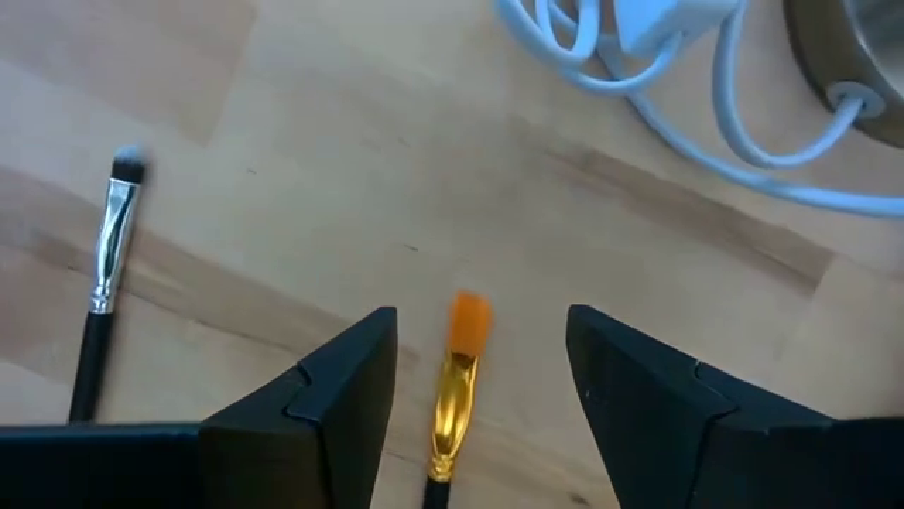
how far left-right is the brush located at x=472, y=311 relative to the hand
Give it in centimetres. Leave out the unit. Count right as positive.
-0.3
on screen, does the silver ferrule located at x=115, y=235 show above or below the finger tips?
Above.
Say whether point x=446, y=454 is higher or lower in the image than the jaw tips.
Lower.
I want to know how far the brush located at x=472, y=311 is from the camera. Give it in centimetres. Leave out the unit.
13.8
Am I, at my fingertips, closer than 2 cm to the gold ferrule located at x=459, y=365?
No.
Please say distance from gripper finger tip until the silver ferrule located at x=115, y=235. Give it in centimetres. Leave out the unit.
12.0
